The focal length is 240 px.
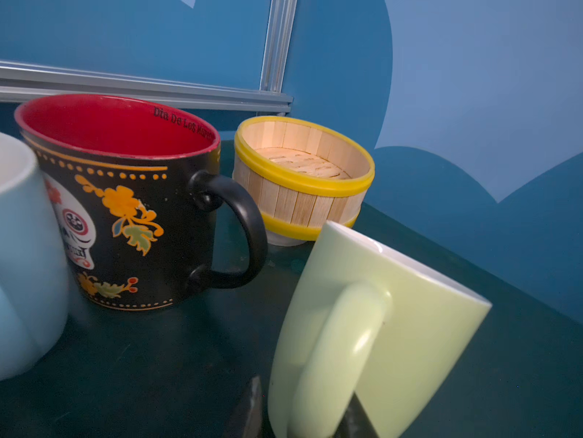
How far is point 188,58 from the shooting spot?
0.395 meters

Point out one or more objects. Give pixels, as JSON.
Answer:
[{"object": "handle", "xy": [340, 341]}]

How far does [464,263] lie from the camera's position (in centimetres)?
33.7

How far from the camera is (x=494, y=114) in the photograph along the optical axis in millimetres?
329

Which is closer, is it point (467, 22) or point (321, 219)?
point (321, 219)

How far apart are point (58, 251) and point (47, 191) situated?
1.06 inches

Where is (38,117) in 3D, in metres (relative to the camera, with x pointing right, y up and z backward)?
(-0.134, 0.050, -0.136)

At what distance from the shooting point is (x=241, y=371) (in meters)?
0.151

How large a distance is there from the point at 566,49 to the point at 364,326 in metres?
0.414

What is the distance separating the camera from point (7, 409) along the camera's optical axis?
111 millimetres

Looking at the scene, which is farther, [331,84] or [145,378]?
[331,84]

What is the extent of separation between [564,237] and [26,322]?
0.516 m

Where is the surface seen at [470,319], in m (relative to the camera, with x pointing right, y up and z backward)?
(0.059, -0.031, -0.078)

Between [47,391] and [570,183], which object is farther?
[570,183]

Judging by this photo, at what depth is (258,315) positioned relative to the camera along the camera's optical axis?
0.610ft

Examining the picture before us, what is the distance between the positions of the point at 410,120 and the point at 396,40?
0.107 m

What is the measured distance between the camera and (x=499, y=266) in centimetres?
35.6

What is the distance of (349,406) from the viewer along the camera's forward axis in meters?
0.067
